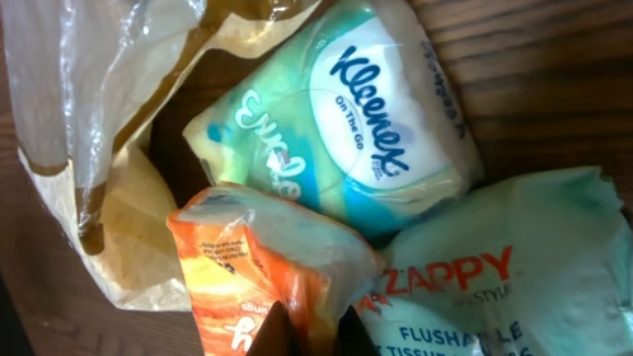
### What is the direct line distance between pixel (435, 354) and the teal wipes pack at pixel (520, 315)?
0.9 in.

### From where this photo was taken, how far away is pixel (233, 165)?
4.7 in.

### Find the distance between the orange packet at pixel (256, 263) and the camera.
3.7 in.

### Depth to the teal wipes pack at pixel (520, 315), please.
3.4 in.

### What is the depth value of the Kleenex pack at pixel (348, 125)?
3.7 in.

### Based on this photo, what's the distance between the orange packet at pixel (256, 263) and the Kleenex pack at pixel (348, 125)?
1.5 in.

